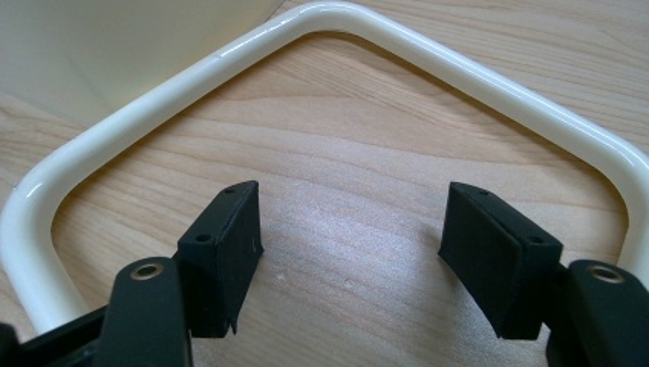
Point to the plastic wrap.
no plastic wrap in this image

Work out how far the handle at (437, 58) is from the camera's viewpoint. I need it in cm. Number only.
13.9

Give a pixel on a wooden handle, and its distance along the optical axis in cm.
not visible

